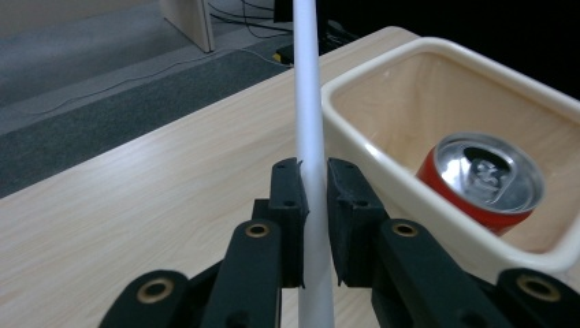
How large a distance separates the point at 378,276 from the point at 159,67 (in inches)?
66.86

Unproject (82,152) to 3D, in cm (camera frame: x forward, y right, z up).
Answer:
(115.1, -80.6, 4.3)

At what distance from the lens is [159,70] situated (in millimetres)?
1514

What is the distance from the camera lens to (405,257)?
6.1cm

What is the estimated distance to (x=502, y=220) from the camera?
5.60 inches

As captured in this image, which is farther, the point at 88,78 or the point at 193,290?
the point at 88,78

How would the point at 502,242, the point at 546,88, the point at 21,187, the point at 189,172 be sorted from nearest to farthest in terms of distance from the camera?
the point at 502,242, the point at 546,88, the point at 189,172, the point at 21,187

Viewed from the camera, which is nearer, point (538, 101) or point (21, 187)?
point (538, 101)

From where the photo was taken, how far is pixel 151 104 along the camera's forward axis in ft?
4.41

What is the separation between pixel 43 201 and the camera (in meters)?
0.30

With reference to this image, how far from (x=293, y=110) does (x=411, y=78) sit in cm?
17.8

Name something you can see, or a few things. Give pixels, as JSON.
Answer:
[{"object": "straw", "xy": [311, 137]}]

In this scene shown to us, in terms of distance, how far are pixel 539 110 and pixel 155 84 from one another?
60.01 inches

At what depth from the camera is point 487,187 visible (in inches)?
5.89

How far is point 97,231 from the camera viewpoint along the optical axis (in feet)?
0.93

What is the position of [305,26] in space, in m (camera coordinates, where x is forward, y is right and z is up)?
(0.152, 0.009, 0.070)

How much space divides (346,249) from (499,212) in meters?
0.11

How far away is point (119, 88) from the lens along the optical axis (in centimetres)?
141.0
